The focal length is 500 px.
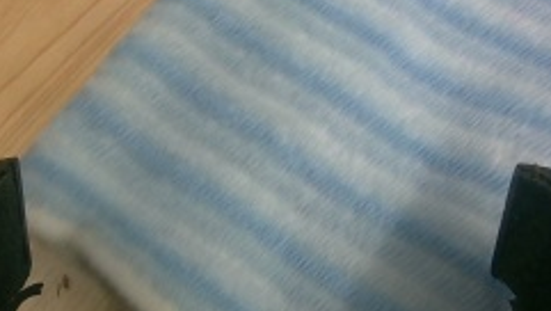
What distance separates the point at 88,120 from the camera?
13.3 cm

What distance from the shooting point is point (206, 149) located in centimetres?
13.1

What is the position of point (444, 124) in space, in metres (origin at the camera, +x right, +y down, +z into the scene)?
(0.045, -0.008, 0.141)

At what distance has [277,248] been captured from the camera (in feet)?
0.411

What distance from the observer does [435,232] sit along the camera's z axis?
129 millimetres

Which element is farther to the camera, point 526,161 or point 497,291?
point 526,161

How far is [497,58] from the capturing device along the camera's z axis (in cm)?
14.8

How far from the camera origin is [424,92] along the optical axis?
0.143 meters

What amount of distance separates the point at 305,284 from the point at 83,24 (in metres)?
0.103

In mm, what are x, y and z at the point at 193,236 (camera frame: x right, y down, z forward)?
(-21, 21, 124)

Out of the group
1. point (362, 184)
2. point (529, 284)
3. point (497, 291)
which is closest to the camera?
point (529, 284)

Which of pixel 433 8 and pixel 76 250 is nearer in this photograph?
pixel 76 250

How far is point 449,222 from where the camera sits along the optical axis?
0.130 meters

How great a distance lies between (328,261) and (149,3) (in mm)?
96

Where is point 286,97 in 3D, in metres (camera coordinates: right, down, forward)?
(0.003, -0.016, 0.137)

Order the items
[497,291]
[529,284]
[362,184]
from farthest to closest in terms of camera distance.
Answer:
1. [362,184]
2. [497,291]
3. [529,284]

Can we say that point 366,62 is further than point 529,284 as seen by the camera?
Yes

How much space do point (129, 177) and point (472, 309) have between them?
88 millimetres

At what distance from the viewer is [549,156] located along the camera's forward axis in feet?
0.454

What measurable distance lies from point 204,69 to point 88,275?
0.212ft

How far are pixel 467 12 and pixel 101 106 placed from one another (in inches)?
4.25

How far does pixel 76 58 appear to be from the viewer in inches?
5.77

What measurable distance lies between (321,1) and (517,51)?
5.7 cm
